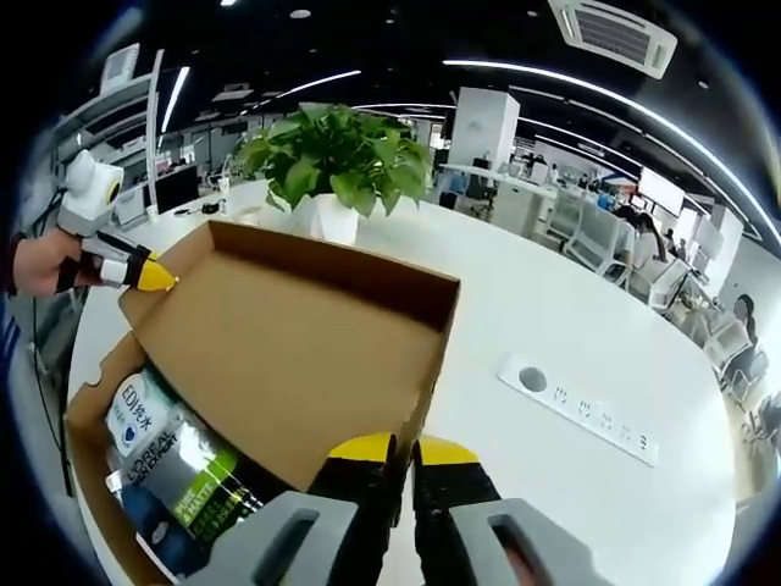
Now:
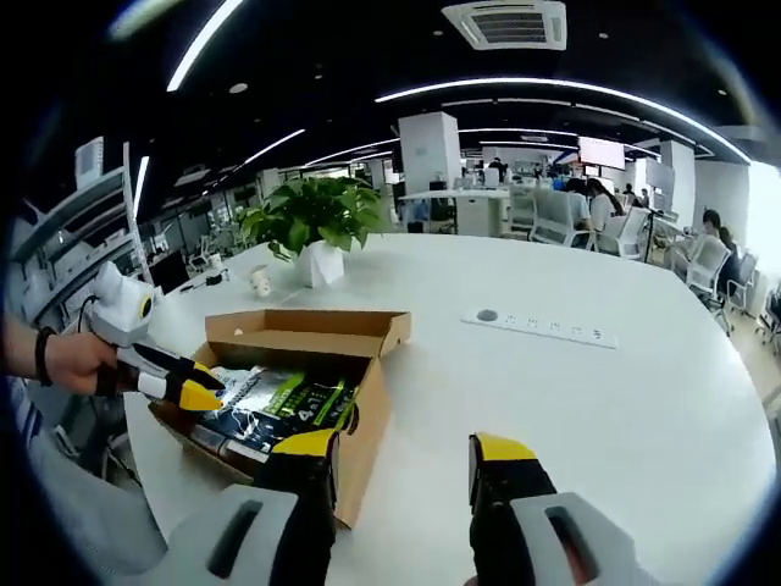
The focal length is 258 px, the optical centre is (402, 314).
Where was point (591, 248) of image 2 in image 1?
[622, 283]
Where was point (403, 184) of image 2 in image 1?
[446, 152]
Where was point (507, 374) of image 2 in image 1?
[538, 494]
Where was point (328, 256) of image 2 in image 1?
[338, 217]
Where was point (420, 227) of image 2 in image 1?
[453, 200]
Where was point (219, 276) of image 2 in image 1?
[216, 205]
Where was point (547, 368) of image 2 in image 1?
[584, 490]
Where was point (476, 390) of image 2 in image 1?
hidden
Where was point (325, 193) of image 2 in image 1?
[356, 131]
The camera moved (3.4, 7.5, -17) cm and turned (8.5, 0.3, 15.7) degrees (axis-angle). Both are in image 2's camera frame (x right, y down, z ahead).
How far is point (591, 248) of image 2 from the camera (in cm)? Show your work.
Same point in image 1: (622, 283)
Lens distortion: too large to triangulate
Estimated depth: about 185.6 cm
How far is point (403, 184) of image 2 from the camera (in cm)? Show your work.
Same point in image 1: (446, 152)
Lens distortion: too large to triangulate
Estimated depth: about 503.8 cm
